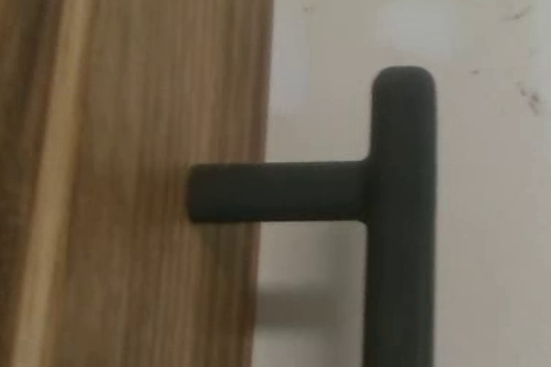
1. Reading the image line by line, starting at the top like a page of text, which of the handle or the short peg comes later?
the handle
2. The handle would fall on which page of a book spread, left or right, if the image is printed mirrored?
left
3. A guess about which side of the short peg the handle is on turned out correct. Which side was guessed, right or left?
right
